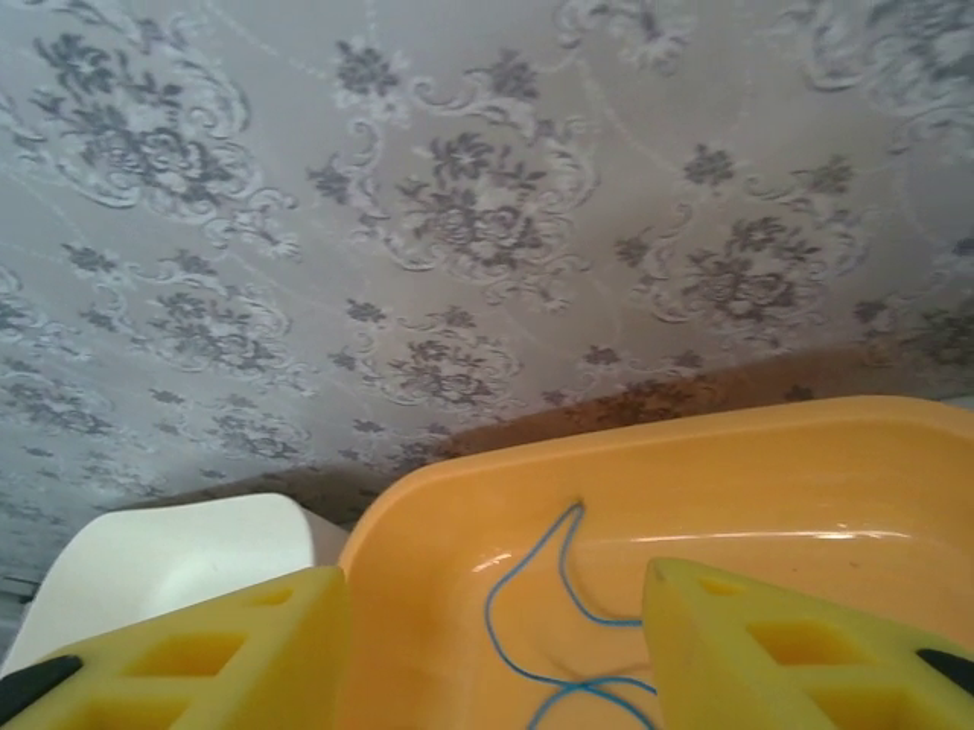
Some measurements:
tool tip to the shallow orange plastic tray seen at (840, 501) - 15.7 centimetres
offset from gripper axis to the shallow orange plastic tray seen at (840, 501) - right 11.7 centimetres and down 5.4 centimetres
